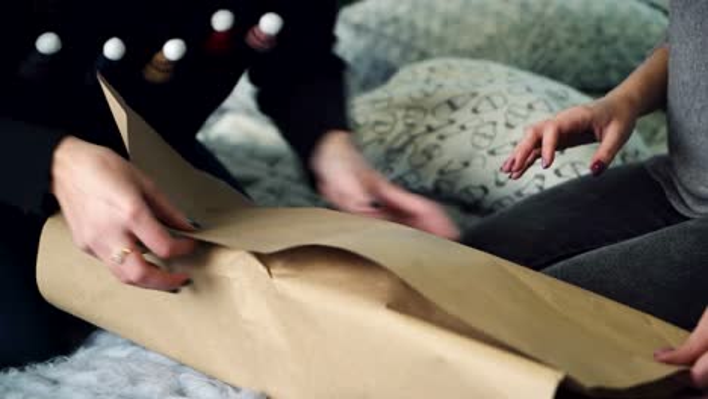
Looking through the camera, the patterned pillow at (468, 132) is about 6 feet away.
